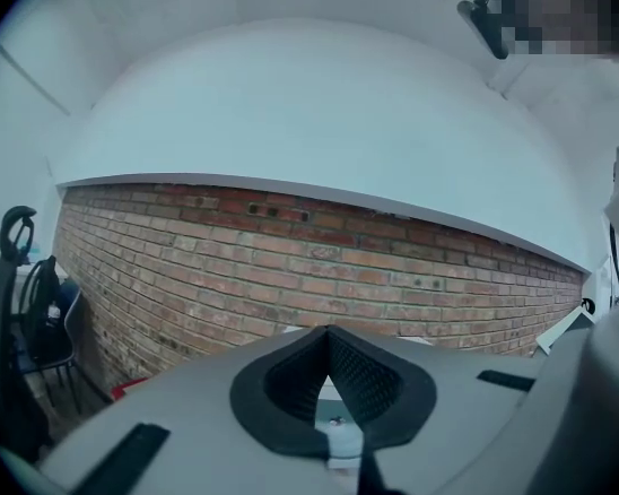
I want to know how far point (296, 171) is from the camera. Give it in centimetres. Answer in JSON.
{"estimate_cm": 49.1}
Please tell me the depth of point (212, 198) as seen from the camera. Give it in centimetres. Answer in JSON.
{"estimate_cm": 64.3}
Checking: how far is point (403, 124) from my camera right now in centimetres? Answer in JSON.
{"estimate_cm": 51.8}
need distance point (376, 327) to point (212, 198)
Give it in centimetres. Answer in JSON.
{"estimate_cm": 80.2}
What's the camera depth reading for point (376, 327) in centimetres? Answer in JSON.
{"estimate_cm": 53.8}
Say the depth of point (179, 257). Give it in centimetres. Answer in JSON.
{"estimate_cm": 61.0}
